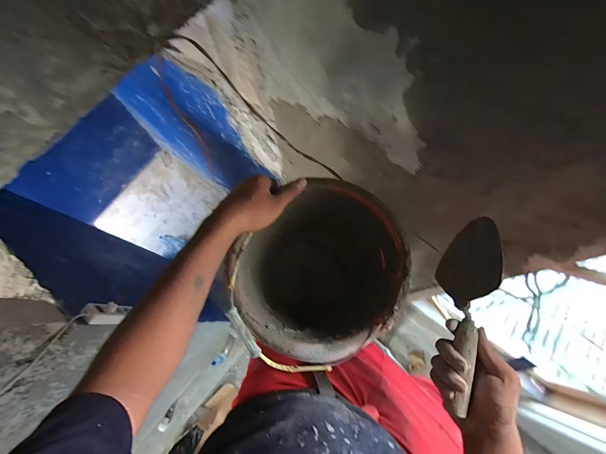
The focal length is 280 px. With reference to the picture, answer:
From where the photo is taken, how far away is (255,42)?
0.628 meters

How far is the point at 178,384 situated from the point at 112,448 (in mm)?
2146

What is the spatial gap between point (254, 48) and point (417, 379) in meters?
0.817

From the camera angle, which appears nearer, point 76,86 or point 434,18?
point 434,18

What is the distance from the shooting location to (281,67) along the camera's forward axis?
2.023 feet

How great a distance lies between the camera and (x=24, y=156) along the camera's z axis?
1.518 feet

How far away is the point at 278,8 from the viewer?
0.497 metres

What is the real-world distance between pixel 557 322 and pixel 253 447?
4.528 feet

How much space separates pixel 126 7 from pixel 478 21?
50.0 centimetres

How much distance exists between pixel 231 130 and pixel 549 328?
1610mm

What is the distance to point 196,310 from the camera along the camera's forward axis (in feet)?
1.284

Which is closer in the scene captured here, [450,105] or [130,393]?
[130,393]

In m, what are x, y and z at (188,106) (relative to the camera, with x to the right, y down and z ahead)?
(-0.521, -0.549, 1.293)

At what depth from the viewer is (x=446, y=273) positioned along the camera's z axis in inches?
17.04

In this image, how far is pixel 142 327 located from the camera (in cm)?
34.9

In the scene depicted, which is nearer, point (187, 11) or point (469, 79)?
point (469, 79)

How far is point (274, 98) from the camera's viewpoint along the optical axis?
0.754 metres

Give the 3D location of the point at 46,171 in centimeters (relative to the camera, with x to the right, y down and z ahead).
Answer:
(-192.2, -41.3, 212.6)

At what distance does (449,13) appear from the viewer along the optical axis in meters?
0.336

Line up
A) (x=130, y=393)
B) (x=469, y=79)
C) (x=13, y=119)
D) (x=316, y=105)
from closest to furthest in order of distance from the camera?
(x=130, y=393) → (x=469, y=79) → (x=13, y=119) → (x=316, y=105)

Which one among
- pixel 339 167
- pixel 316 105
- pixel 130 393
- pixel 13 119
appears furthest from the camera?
pixel 339 167

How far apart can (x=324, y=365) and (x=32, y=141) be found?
572 mm

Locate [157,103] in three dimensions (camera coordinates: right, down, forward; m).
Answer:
(-0.888, -0.755, 1.733)
